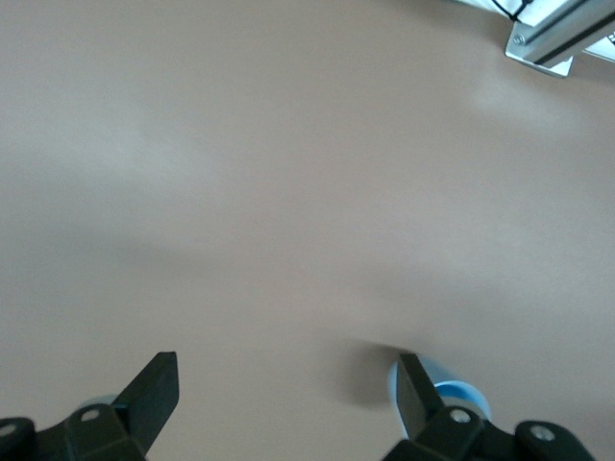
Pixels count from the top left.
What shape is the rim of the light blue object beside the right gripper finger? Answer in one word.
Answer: Round
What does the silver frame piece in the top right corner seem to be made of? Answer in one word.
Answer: Metal
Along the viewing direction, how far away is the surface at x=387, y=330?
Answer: That's 44.1 centimeters.
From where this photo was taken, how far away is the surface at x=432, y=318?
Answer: About 44.2 centimeters from the camera.
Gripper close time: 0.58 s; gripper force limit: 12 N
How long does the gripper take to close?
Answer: The gripper takes 0.58 s to close.
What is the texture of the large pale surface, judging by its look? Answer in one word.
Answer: Smooth
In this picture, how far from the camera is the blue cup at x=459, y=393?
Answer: About 36.8 centimeters from the camera.
